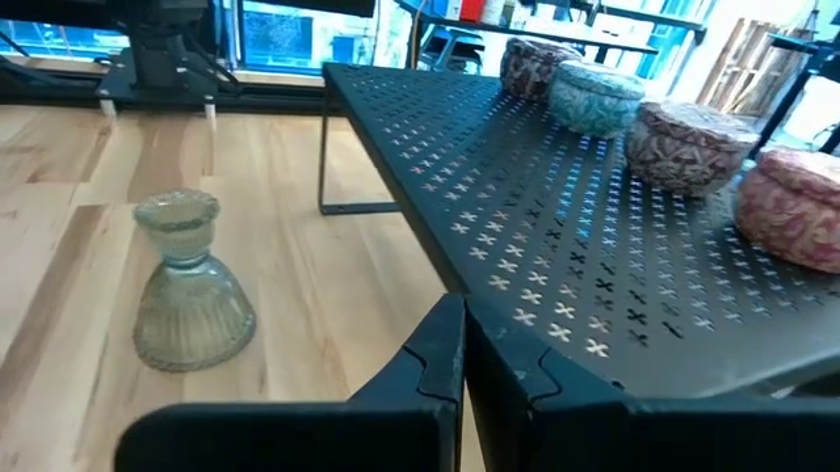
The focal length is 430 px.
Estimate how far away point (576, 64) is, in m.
0.29
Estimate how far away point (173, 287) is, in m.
0.24
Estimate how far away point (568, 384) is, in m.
0.06
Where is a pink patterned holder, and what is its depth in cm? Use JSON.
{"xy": [789, 190], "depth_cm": 17.9}
